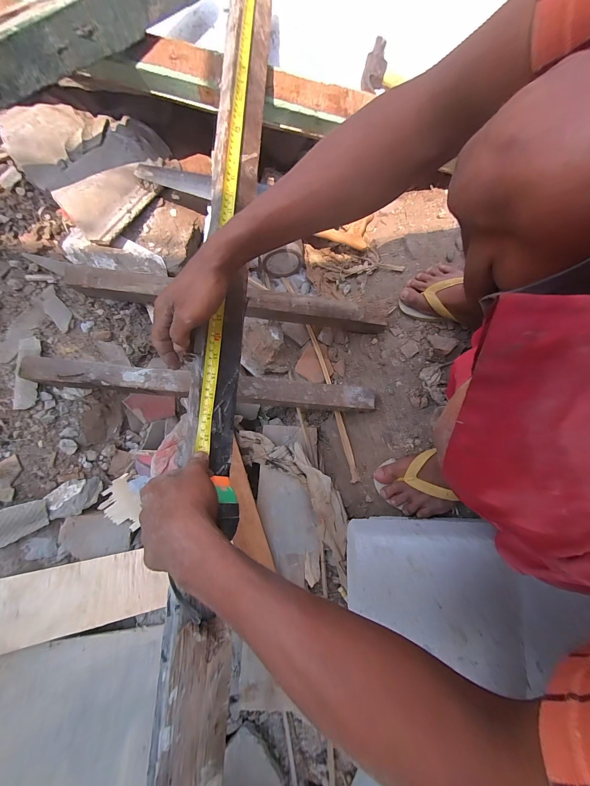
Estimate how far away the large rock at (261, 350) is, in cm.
61.3
